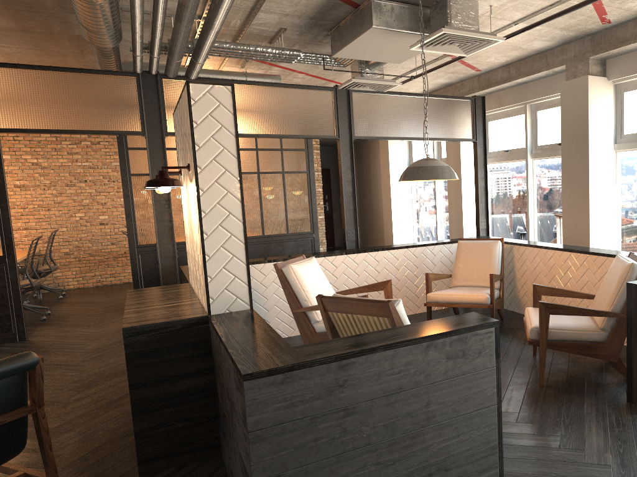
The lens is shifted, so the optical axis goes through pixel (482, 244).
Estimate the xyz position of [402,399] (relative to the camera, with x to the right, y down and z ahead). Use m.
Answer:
(-0.36, 0.70, 2.31)

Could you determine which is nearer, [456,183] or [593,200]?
[593,200]

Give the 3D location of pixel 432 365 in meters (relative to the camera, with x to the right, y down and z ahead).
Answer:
(-0.23, 0.56, 2.39)

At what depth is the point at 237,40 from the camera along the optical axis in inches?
213

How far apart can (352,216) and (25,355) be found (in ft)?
13.6

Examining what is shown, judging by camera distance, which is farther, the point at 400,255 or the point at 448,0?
the point at 400,255

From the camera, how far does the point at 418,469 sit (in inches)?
94.1

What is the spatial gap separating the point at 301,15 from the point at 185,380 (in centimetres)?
339

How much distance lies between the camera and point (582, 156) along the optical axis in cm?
591

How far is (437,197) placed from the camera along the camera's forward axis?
32.0ft

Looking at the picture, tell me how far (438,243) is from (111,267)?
6.56 meters

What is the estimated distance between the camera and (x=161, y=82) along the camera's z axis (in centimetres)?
522

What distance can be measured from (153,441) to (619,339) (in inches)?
118

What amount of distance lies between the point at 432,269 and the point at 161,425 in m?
3.68

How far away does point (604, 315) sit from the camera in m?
3.81

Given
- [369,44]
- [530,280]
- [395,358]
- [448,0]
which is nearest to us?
[395,358]

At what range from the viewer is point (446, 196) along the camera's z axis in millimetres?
9624

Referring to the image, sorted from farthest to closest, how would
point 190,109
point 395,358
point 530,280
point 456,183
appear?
point 456,183 → point 530,280 → point 190,109 → point 395,358

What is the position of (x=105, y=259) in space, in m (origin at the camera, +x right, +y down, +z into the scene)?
(-6.55, 0.27, 8.98)

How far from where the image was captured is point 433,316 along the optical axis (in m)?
6.02

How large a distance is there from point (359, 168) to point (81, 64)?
687 centimetres

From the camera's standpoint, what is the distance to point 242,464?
2.20 meters

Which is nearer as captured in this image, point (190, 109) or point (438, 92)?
point (190, 109)
